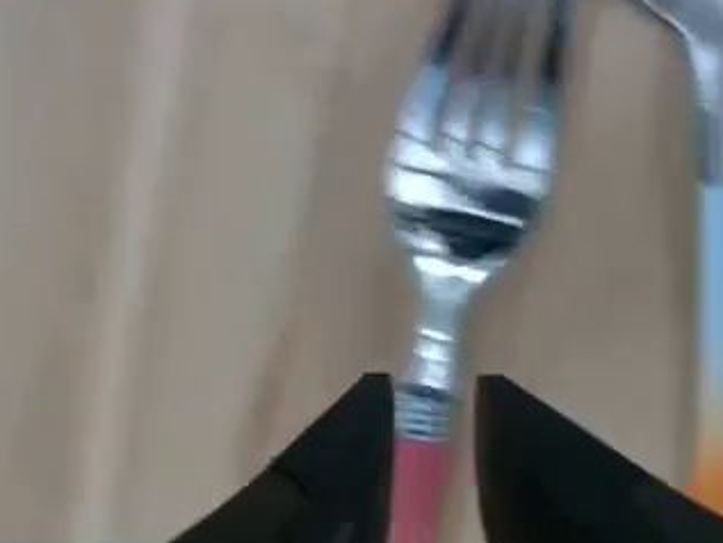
Checking: how far is the point at (115, 443) from my camera right now, in inches?

Roughly 7.6 in from the viewpoint.

Checking: how far is the point at (302, 87) from my camera right now, in inches?

Roughly 6.8 in from the viewpoint.

Checking: how far is the point at (3, 482) from my camera right now, in inches?

Roughly 8.0 in from the viewpoint.

Checking: how far is the point at (213, 46) from my camera right now, in inches?

Roughly 7.0 in from the viewpoint.

Checking: how far is the point at (90, 92) from my camera right now, in inches?

Roughly 7.4 in from the viewpoint.

Checking: how far is the point at (199, 420) from my camera right now, in inches?

Roughly 7.3 in from the viewpoint.

